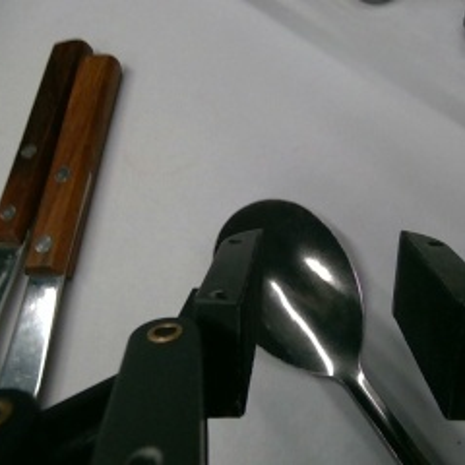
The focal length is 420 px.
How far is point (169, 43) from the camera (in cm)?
18.4
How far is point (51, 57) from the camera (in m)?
0.179
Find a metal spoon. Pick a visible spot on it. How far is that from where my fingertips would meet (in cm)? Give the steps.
Where the fingertips would meet: pixel (321, 257), depth ≈ 11.2 cm
Metal spoon: pixel (310, 334), depth ≈ 9.5 cm
Forward = object depth - fingertip depth = 9.5 - 11.2 = -1.7 cm
Right of the fingertips ≈ -0.4 cm
Down from the fingertips ≈ 1.6 cm
Distance = sqrt(forward^2 + right^2 + down^2) = sqrt((-1.7)^2 + (-0.4)^2 + 1.6^2) = 2.4 cm
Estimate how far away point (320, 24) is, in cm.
17.0
